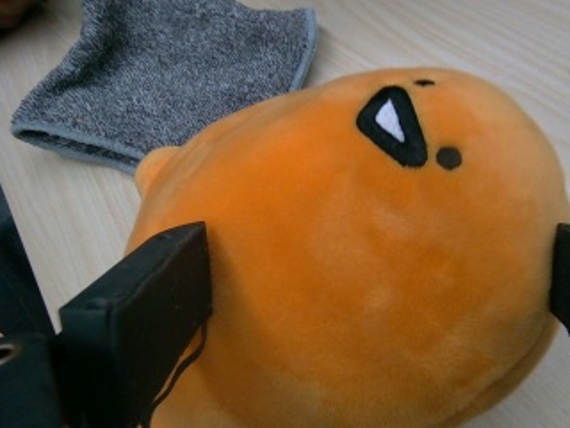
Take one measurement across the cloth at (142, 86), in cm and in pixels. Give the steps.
True size: about 15.9 cm
Endpoints: (38, 86), (300, 86)
Size in the image = 300 - 38 = 262 px
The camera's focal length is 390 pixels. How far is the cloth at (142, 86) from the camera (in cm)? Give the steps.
Depth = focal length * true size / size in the image = 390 * 15.9 / 262 = 23.7 cm
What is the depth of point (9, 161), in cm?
24.6
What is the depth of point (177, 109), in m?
0.23
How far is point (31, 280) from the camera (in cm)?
23.9
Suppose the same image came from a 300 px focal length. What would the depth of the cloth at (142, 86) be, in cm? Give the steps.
Depth = focal length * true size / size in the image = 300 * 15.9 / 262 = 18.2 cm
